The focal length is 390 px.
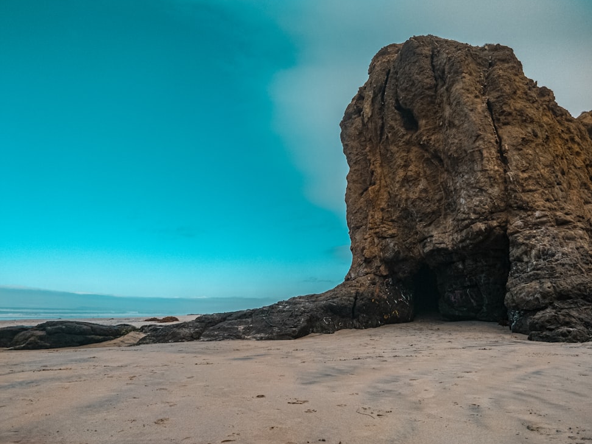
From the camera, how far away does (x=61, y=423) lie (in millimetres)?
3277

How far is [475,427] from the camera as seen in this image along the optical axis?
315cm

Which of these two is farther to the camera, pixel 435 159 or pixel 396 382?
pixel 435 159

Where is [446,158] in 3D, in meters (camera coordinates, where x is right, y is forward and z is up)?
(5.20, 13.55, 2.18)

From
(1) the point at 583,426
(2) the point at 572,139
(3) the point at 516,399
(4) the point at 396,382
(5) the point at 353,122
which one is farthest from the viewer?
(5) the point at 353,122

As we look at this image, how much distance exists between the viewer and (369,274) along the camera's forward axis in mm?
14675

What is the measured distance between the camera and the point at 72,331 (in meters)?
11.4

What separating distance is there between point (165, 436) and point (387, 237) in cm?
1265

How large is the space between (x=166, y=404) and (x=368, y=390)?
6.93 feet

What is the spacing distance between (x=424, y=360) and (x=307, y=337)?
5596mm

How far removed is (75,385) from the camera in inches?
186

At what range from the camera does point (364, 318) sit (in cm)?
1310

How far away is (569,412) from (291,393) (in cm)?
256

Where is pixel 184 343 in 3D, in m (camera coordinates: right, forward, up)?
(-2.96, 10.47, -3.23)

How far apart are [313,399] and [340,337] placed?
7235 millimetres

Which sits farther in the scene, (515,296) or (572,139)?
(572,139)

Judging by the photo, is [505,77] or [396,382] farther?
[505,77]

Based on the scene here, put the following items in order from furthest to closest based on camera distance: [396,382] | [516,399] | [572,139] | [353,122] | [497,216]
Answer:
[353,122], [572,139], [497,216], [396,382], [516,399]

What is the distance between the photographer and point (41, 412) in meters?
3.59

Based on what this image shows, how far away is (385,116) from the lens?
16.0 meters

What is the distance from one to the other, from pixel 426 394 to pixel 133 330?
37.2 ft

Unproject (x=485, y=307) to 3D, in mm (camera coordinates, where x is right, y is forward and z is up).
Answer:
(6023, 12501, -2705)

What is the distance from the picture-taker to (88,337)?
11.6 meters
